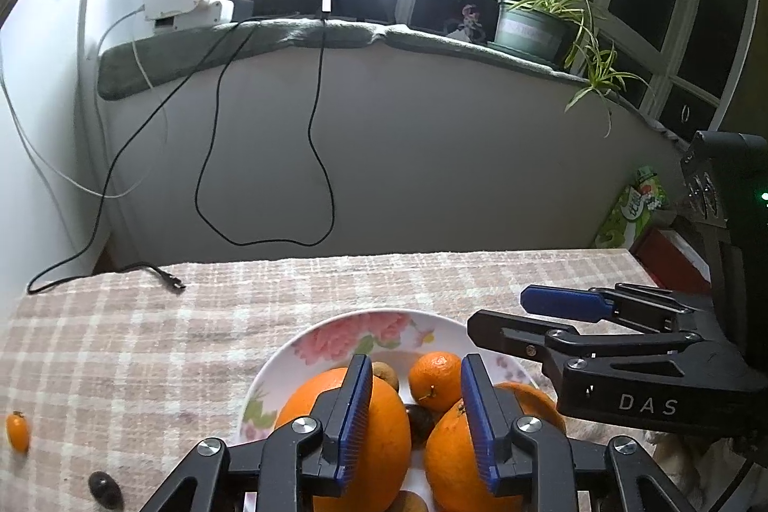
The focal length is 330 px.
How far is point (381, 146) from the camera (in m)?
0.49
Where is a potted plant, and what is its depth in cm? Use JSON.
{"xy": [533, 27], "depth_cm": 43.1}
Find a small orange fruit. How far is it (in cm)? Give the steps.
Position in the image: (436, 373)
Edges: (434, 410), (435, 351)
Size in the image = sqrt((435 - 434)^2 + (410 - 351)^2) = 59 px
True size ≈ 3.4 cm
Depth = focal length * true size / size in the image = 330 * 3.4 / 59 = 19.0 cm
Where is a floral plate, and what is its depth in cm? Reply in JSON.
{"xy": [395, 337], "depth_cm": 20.6}
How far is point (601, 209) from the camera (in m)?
0.78
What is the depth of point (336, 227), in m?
0.57
